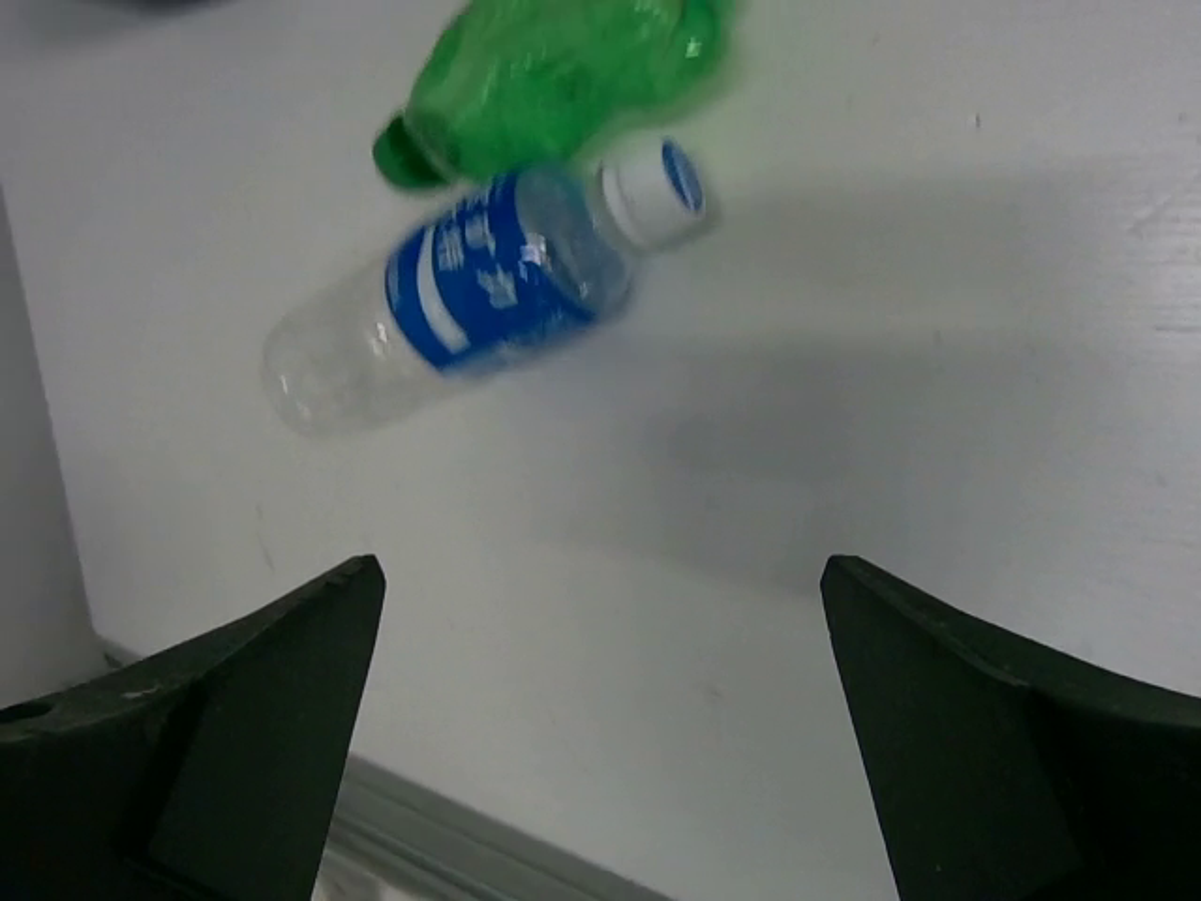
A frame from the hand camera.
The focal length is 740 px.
- With y growing downward, would a filter keeping objects whose y is greater than the y of the blue-labelled bottle @ <528, 263> keep the green bottle @ <522, 79>?
- No
- If you index the photo as a matrix with rows counted from the top, does the green bottle @ <522, 79> sit in a later row than the blue-labelled bottle @ <528, 263>?
- No
